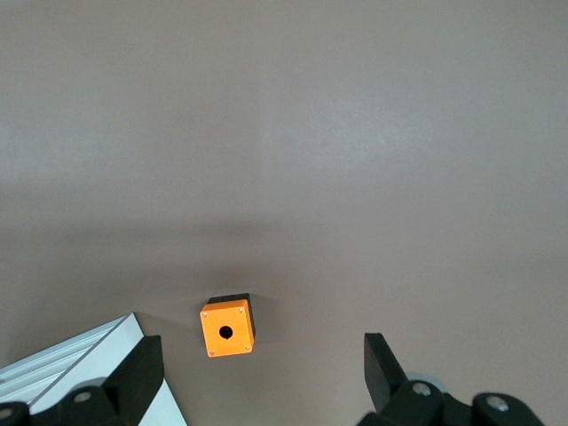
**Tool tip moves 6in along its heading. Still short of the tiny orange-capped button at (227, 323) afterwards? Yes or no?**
Yes.

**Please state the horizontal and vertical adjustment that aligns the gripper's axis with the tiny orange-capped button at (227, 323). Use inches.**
3.1in to the left, then 6.2in down.

